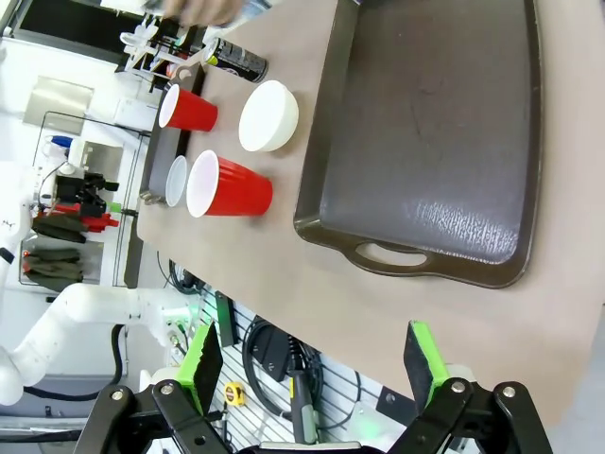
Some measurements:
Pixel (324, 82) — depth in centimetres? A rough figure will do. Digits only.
44

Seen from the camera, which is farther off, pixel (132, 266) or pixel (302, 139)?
pixel (132, 266)

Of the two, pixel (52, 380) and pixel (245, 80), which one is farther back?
pixel (52, 380)

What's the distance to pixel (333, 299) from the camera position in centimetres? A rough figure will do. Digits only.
42

